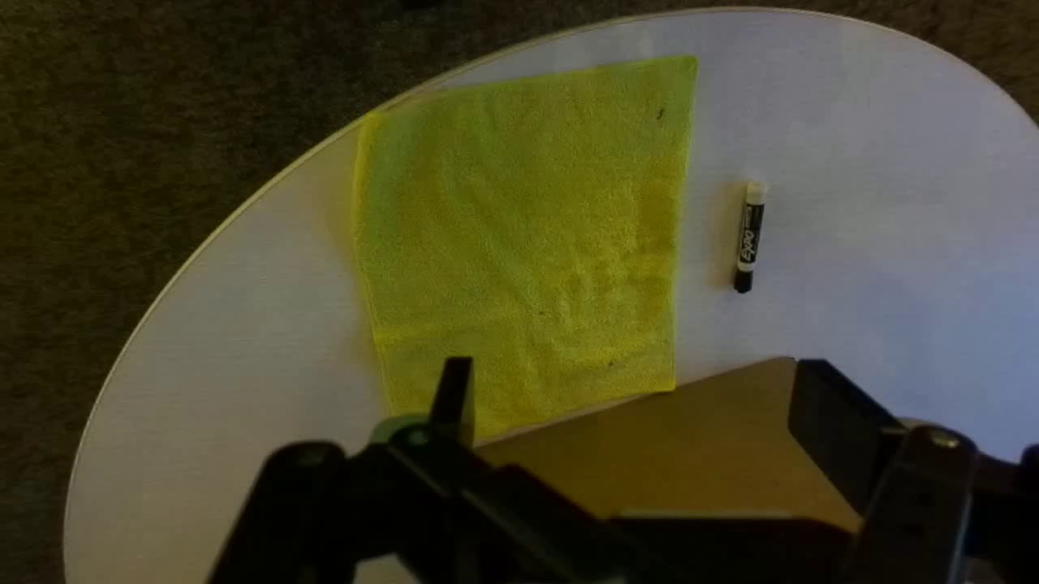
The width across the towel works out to 31 cm.
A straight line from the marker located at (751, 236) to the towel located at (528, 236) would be 23 cm long.
